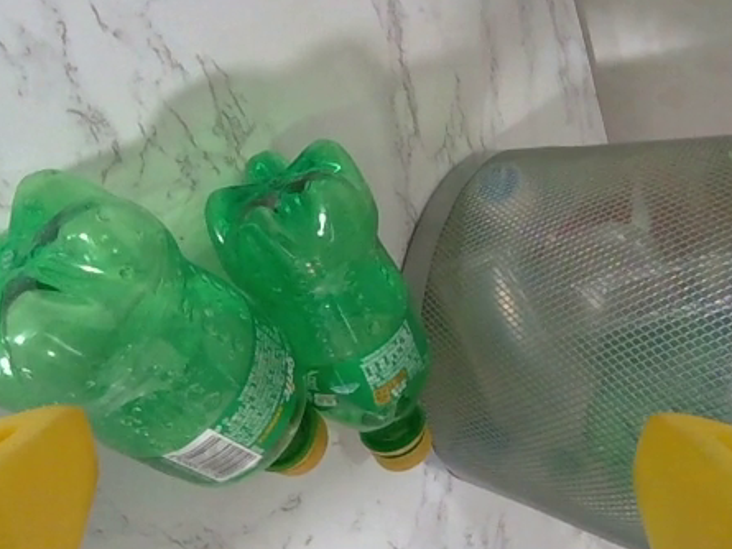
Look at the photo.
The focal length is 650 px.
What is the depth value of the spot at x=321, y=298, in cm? ~22.8 cm
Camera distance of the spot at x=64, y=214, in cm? ~15.4 cm
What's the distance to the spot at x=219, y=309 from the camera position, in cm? ~18.9 cm
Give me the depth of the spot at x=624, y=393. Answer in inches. ~10.8 in
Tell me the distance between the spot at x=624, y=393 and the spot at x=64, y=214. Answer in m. ~0.226 m
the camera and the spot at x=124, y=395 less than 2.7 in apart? nope
